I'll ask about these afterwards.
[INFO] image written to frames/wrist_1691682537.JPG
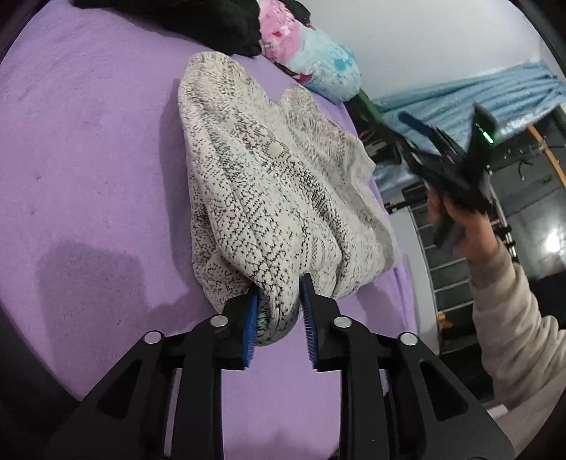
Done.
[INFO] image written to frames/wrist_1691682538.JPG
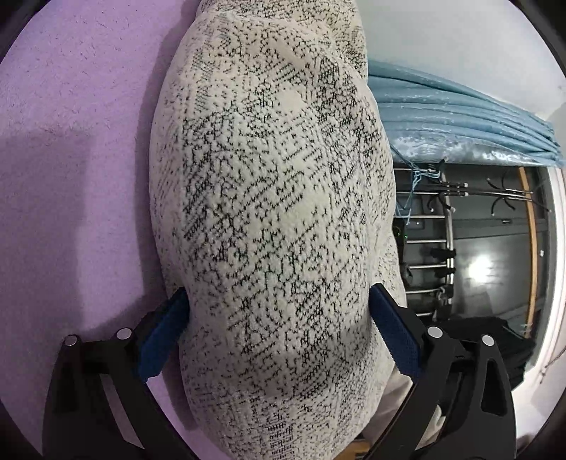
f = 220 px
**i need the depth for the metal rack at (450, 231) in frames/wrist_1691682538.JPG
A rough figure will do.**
About 937 millimeters from the camera.

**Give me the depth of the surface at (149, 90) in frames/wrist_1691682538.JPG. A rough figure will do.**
I'd estimate 99 millimeters.

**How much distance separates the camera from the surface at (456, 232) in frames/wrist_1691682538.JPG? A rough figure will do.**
The surface at (456, 232) in frames/wrist_1691682538.JPG sits about 991 millimeters away.

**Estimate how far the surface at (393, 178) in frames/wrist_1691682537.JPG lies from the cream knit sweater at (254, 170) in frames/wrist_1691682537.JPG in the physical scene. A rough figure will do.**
Approximately 1177 millimeters.

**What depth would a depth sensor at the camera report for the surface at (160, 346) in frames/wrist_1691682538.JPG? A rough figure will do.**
Roughly 73 millimeters.

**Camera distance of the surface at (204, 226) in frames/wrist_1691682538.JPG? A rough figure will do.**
79 millimeters or so.

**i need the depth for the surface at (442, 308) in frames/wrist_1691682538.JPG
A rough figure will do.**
Somewhere near 947 millimeters.

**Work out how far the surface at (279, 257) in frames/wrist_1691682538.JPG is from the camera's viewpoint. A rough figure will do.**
Looks like 83 millimeters.

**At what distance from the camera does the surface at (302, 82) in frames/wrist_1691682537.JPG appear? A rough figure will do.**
667 millimeters from the camera.

